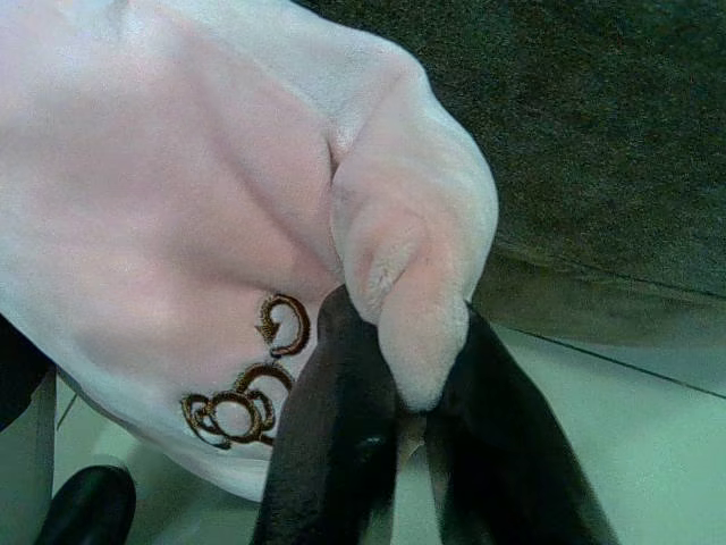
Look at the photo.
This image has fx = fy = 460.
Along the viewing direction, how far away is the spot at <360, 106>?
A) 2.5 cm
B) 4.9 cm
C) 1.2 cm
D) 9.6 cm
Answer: D) 9.6 cm
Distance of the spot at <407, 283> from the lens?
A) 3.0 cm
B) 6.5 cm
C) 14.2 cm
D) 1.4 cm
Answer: B) 6.5 cm
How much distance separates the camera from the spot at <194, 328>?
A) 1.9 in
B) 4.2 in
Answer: B) 4.2 in
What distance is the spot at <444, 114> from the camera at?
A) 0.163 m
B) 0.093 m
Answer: B) 0.093 m
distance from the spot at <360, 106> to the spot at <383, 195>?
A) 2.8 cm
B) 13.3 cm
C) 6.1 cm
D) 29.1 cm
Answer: A) 2.8 cm
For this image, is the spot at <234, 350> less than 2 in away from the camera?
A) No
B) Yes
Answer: A) No
